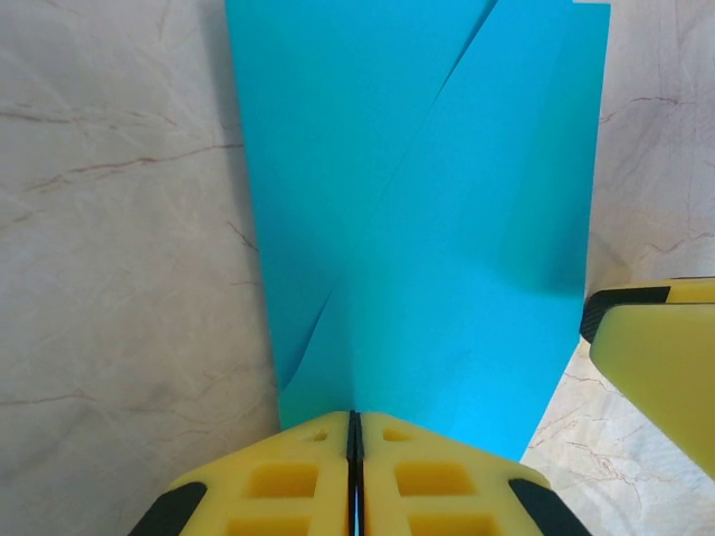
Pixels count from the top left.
Say the depth of the paper near (447, 223). (Unit: cm)
Answer: The camera is 9.4 cm from the paper near (447, 223).
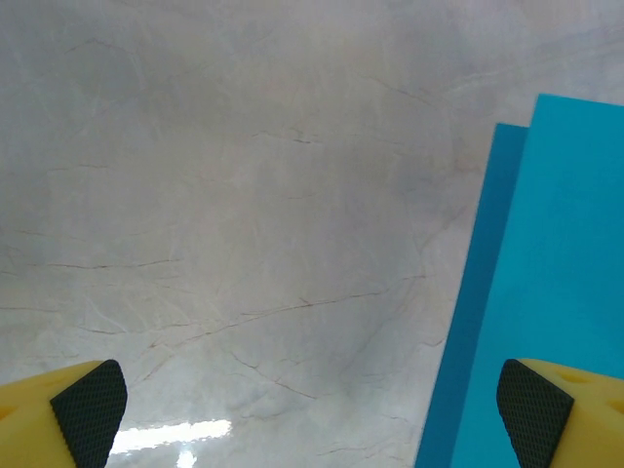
Say the depth of the paper near (546, 263). (Unit: cm)
Answer: The camera is 12.6 cm from the paper near (546, 263).
